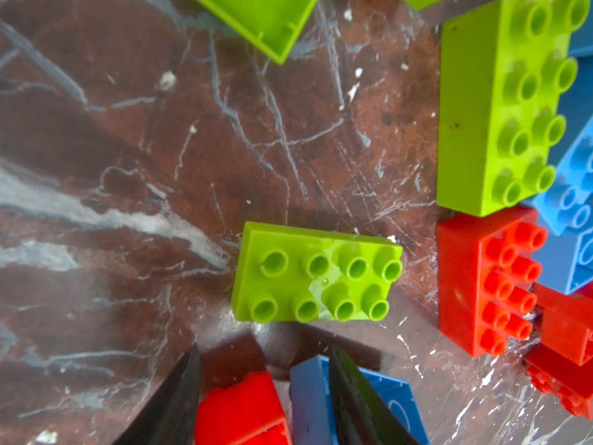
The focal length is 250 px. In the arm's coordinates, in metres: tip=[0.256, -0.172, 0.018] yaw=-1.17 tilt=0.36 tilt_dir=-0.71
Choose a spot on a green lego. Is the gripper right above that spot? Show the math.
Green lego: pixel (269, 22)
Going straight down, the gripper lands at: (257, 345)
Offset right in the image ≈ 0.001 m
Offset up in the image ≈ 0.102 m
Image right, in the arm's axes = (cos(yaw), sin(yaw)) = (cos(-1.17), sin(-1.17)) = (0.390, -0.921)
Image up, in the arm's axes = (-sin(yaw), cos(yaw)) = (0.921, 0.390)
Move = offset right × image right + offset up × image up = 0.001 × (0.390, -0.921) + 0.102 × (0.921, 0.390) = (0.094, 0.039) m
New position = tip + move = (0.256, -0.172) + (0.094, 0.039) = (0.350, -0.133) m
Length of the move = √(0.094² + 0.039²) = 0.102 m
Lined up (within 0.02 m)? 0.102 ≥ 0.02, so no
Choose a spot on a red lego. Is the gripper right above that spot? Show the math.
Red lego: pixel (489, 271)
Going straight down, the gripper lands at: (257, 345)
Offset right in the image ≈ 0.100 m
Offset up in the image ≈ 0.024 m
Image right, in the arm's axes = (cos(yaw), sin(yaw)) = (cos(-1.17), sin(-1.17)) = (0.390, -0.921)
Image up, in the arm's axes = (-sin(yaw), cos(yaw)) = (0.921, 0.390)
Move = offset right × image right + offset up × image up = 0.100 × (0.390, -0.921) + 0.024 × (0.921, 0.390) = (0.061, -0.083) m
New position = tip + move = (0.256, -0.172) + (0.061, -0.083) = (0.317, -0.255) m
Length of the move = √(0.061² + (-0.083)²) = 0.103 m
Lined up (within 0.02 m)? 0.103 ≥ 0.02, so no
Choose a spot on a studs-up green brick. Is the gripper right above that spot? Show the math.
Studs-up green brick: pixel (308, 275)
Going straight down, the gripper lands at: (257, 345)
Offset right in the image ≈ 0.014 m
Offset up in the image ≈ 0.035 m
Image right, in the arm's axes = (cos(yaw), sin(yaw)) = (cos(-1.17), sin(-1.17)) = (0.390, -0.921)
Image up, in the arm's axes = (-sin(yaw), cos(yaw)) = (0.921, 0.390)
Move = offset right × image right + offset up × image up = 0.014 × (0.390, -0.921) + 0.035 × (0.921, 0.390) = (0.038, 0.001) m
New position = tip + move = (0.256, -0.172) + (0.038, 0.001) = (0.294, -0.171) m
Length of the move = √(0.038² + 0.001²) = 0.038 m
Lined up (within 0.02 m)? 0.038 ≥ 0.02, so no
